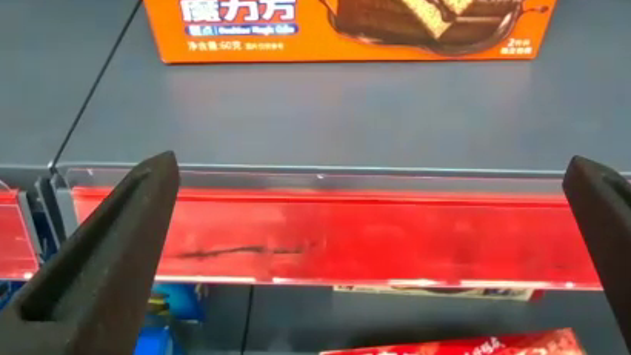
Q1. From this vantage point, how far off is the surface at (624, 16)?
A1. Approximately 251 mm.

Q2. How much extra distance from the camera does the surface at (34, 33) have compared with the surface at (391, 272)?
A2. Approximately 55 mm.

Q3. For the log: distance between the surface at (391, 272) and the surface at (86, 2)?
A3. Approximately 214 mm.

Q4. Camera-to-surface at (270, 36) range?
A4. Approximately 225 mm.

Q5. Tell me how far into the scene the surface at (86, 2) sits, measured from the camera.
A5. Approximately 274 mm.

Q6. What is the depth value of the surface at (428, 42)?
A6. Approximately 226 mm.

Q7. What distance separates the surface at (80, 321) from the camera?
A7. Approximately 75 mm.

Q8. What is the true 3D distance from the surface at (34, 33) to the surface at (80, 321)?
A8. Approximately 231 mm.

